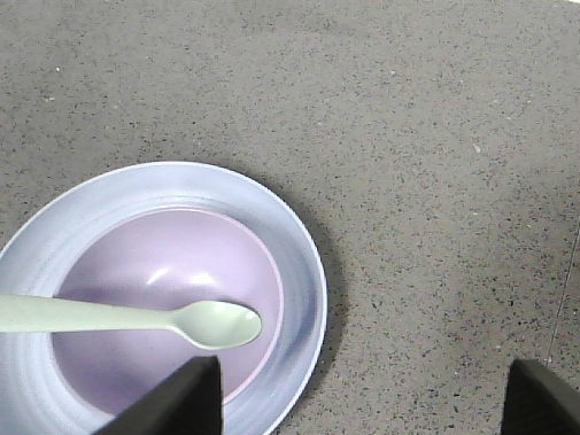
Operator: Given the location of the lavender bowl at 238,247, what camera-frame translation (left/right, up/down, forward/back) would bring the purple bowl at 167,258 to it? (in cm) Positive means right and down and forward. Format: JSON
Robot: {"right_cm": 5.1, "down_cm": -0.8, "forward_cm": -1.3}
Operator: Assuming the fingertips can cover 13 centimeters in a straight line, is the small spoon at 213,324 too far for them to reach? Format: JSON
Robot: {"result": true}
